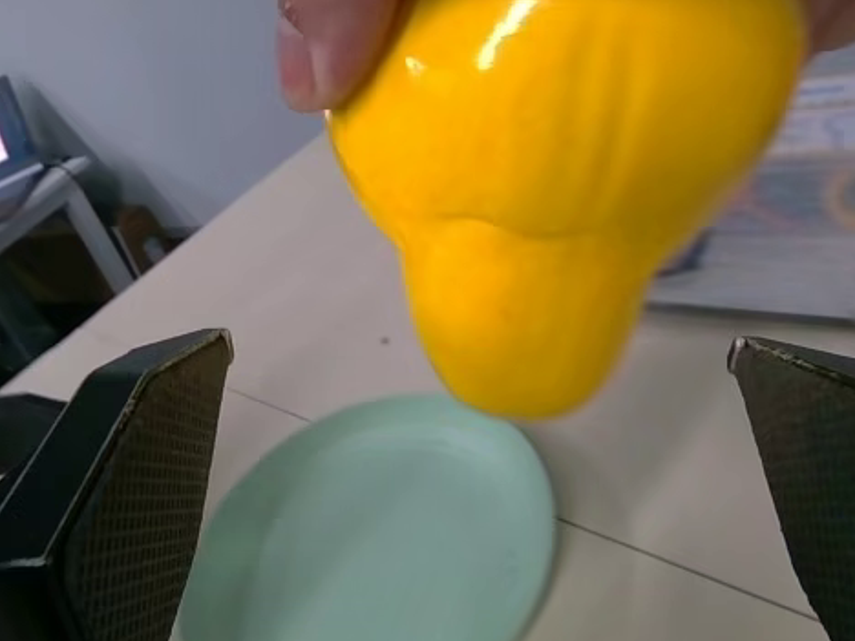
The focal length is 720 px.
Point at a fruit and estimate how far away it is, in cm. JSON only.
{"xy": [572, 95], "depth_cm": 8.0}
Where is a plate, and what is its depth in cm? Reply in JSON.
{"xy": [369, 570], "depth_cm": 34.2}
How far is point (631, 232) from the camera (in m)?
0.092
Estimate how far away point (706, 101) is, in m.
0.081
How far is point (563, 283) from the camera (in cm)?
9.4
